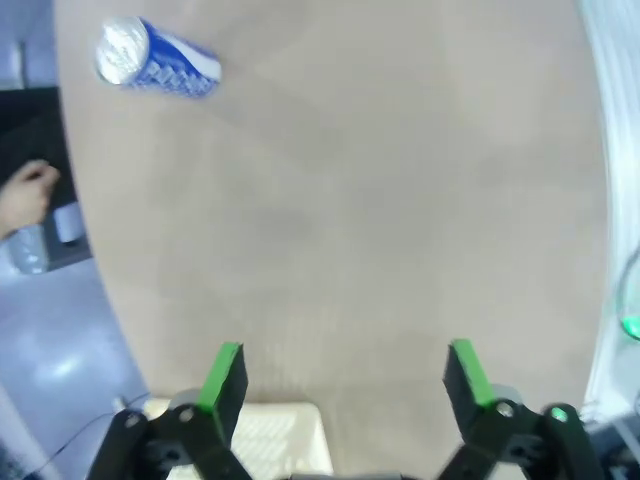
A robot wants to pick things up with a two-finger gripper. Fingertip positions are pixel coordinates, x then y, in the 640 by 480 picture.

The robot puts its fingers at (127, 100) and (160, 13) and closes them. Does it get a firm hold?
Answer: Yes

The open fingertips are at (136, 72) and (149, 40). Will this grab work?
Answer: No

